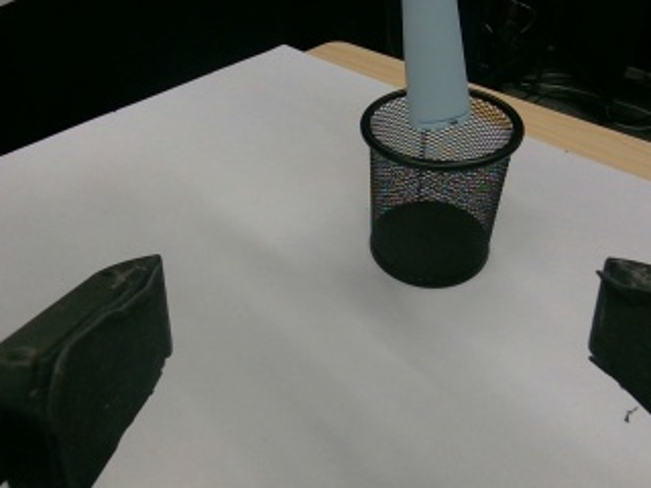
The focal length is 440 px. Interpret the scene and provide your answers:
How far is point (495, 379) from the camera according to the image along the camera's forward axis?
0.238 metres

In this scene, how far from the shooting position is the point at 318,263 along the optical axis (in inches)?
12.27

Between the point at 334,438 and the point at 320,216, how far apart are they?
17.2cm

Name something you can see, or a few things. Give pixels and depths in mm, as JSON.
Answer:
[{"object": "cup", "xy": [438, 192], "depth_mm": 231}]

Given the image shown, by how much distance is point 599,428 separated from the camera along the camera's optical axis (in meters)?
0.214

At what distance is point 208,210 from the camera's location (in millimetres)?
363

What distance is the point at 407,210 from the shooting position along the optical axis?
249mm

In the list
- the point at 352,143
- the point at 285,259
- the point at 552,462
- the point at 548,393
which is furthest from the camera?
the point at 352,143

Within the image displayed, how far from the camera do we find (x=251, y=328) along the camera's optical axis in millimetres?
277

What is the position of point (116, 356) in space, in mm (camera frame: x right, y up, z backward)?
(-31, -17, -66)

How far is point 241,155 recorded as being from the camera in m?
0.417

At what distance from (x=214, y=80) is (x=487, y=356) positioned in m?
0.452

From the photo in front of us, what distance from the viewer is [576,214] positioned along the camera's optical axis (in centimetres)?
32.3

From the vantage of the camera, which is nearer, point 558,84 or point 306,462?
point 306,462

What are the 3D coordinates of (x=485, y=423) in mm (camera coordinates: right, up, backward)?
(81, -91, -221)

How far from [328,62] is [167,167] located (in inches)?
11.69

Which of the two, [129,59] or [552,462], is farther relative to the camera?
[129,59]

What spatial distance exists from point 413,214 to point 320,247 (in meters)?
0.093
